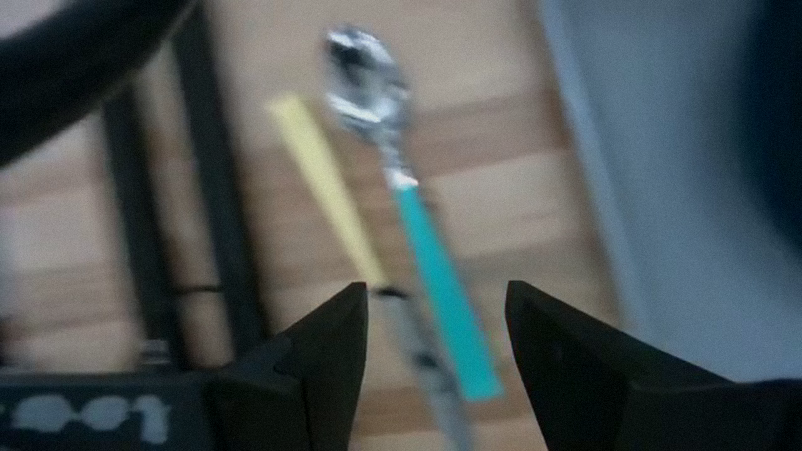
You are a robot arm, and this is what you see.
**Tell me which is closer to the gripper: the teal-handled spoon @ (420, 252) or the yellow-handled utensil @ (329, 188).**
teal-handled spoon

